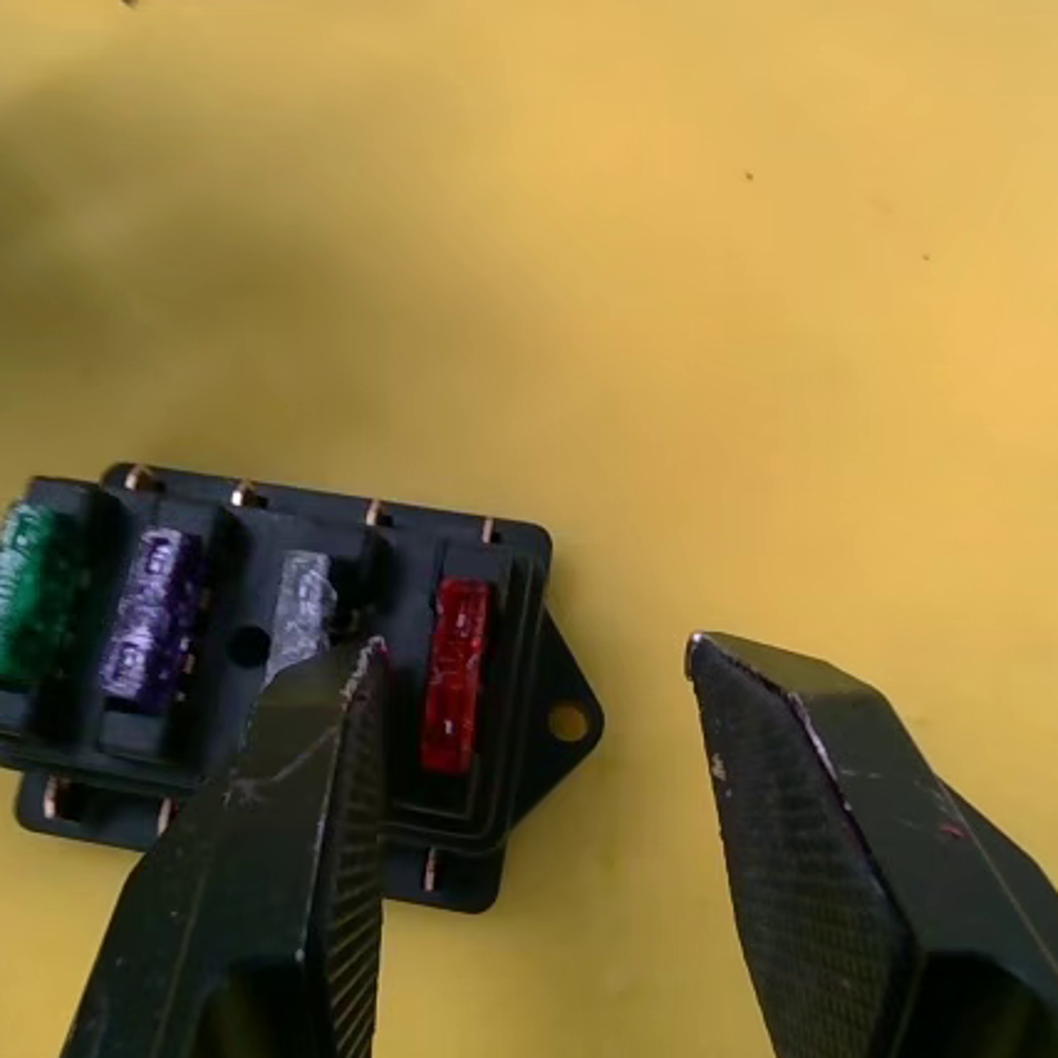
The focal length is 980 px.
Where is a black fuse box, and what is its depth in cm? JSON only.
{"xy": [105, 769], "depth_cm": 12.1}
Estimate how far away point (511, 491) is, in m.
0.143
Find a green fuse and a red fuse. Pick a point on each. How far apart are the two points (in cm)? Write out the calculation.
Green fuse: at (28, 588), depth ~ 11.8 cm
Red fuse: at (464, 595), depth ~ 12.0 cm
Gap in the image plane ~ 5.3 cm
Depth gap = 12.0 - 11.8 = 0.2 cm
Straight-line distance = sqrt(gap in the image plane**2 + depth gap**2) = sqrt(5.3**2 + 0.2**2) = 5.3 cm
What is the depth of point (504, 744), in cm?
12.1
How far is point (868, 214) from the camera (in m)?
0.150
